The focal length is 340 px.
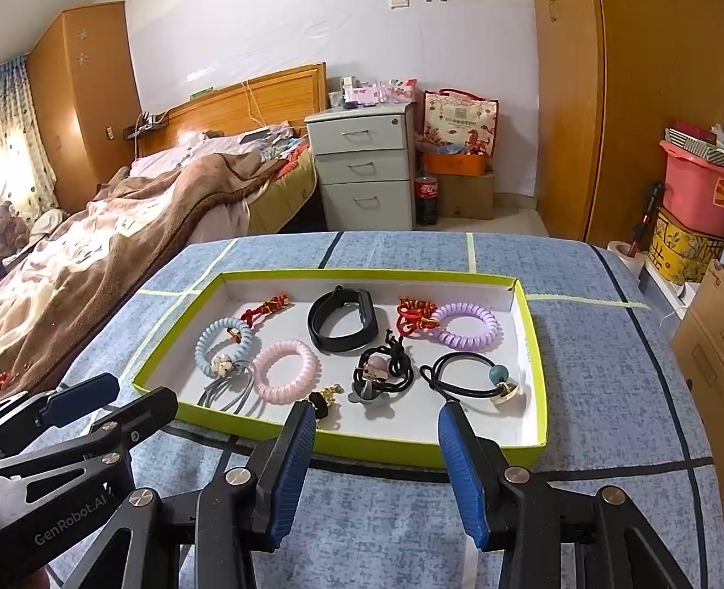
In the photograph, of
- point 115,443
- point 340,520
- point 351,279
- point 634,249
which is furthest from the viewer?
point 634,249

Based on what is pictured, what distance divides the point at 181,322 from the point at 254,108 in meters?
1.745

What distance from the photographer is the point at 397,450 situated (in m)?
0.158

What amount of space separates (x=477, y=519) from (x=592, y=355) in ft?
0.689

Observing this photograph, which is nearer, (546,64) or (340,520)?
(340,520)

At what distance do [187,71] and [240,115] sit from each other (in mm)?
631

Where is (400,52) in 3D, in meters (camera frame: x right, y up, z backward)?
(0.178, 1.216, -1.363)

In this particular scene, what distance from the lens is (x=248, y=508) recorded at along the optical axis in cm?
6.5

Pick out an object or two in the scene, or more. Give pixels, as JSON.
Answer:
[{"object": "curtain", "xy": [10, 140]}]

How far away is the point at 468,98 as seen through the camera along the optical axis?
132.7 centimetres

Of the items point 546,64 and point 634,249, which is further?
point 546,64

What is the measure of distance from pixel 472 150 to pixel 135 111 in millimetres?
2254

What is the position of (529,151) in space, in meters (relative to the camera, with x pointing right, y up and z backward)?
(0.846, 0.756, -1.473)

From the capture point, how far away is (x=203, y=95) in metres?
1.612

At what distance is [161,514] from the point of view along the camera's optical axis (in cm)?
5.9

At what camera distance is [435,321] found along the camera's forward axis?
24.0cm

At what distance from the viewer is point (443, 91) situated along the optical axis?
53.80 inches

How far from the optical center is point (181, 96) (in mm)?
1708
